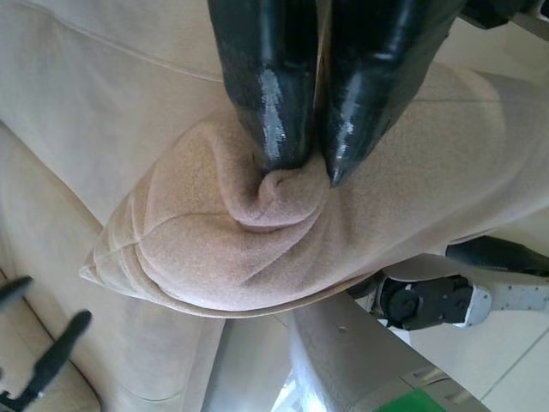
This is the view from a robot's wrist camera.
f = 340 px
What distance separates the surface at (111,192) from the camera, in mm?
466 millimeters
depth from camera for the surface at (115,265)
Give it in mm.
180 millimeters
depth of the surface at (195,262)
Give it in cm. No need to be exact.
11 centimeters
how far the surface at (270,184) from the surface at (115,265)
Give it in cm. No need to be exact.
14 centimeters
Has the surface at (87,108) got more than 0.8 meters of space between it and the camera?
no
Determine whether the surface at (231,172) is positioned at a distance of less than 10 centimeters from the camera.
yes
